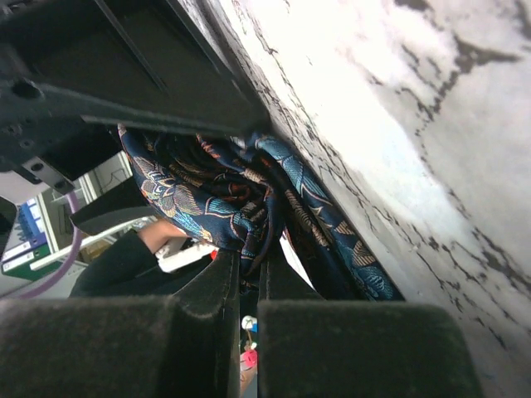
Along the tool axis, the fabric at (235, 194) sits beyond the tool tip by 7 mm.
